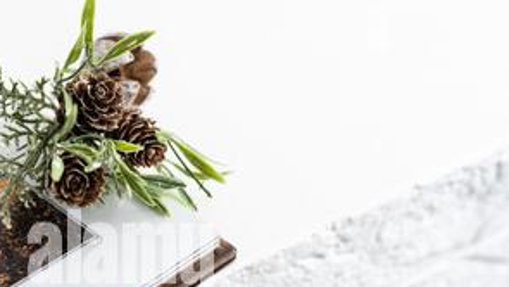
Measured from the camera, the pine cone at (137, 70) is 55.7 cm away.
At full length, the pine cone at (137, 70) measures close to 2.8 cm.
